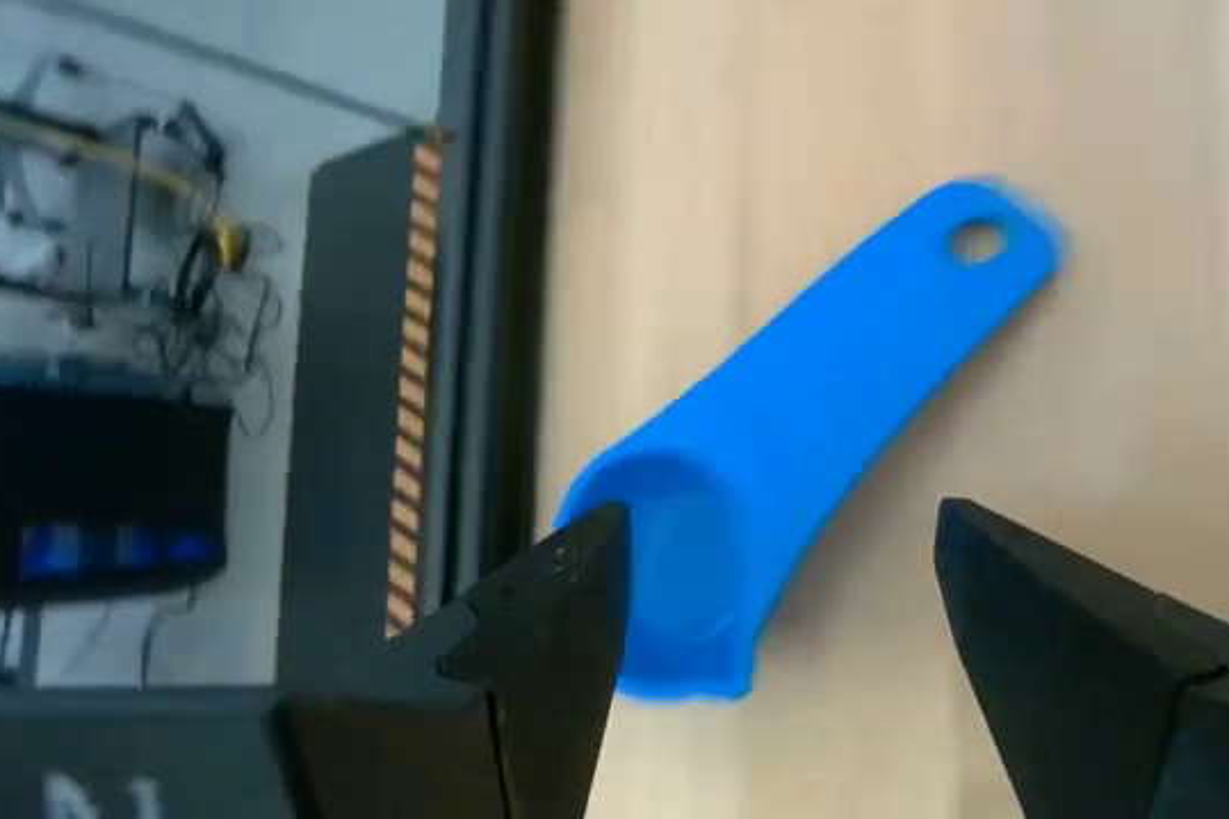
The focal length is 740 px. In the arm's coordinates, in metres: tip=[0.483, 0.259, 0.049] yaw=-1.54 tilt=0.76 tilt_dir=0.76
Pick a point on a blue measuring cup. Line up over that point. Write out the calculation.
Blue measuring cup: pixel (831, 388)
Where the gripper would land: (895, 548)
Gap right in the image ≈ -0.002 m
Gap up in the image ≈ 0.028 m
Image right, in the arm's axes = (cos(yaw), sin(yaw)) = (cos(-1.54), sin(-1.54)) = (0.031, -1.000)
Image up, in the arm's axes = (-sin(yaw), cos(yaw)) = (1.000, 0.031)
Move = gap right × image right + gap up × image up = -0.002 × (0.031, -1.000) + 0.028 × (1.000, 0.031) = (0.028, 0.003) m
Goal = tip + move = (0.483, 0.259) + (0.028, 0.003) = (0.511, 0.262) m
Length of the move = √(0.028² + 0.003²) = 0.028 m
Lined up before the move (within 0.02 m)? 0.028 ≥ 0.02, so no
